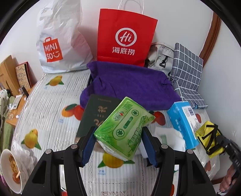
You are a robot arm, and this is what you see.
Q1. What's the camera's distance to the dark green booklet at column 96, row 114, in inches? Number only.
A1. 7.2

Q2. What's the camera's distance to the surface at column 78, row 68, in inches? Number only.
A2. 13.3

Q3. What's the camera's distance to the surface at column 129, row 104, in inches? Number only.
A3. 5.0

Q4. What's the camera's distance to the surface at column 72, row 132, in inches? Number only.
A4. 8.3

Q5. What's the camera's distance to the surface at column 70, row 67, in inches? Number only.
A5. 12.4

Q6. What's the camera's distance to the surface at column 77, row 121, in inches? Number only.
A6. 9.1

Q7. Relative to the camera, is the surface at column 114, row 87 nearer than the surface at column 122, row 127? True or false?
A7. false

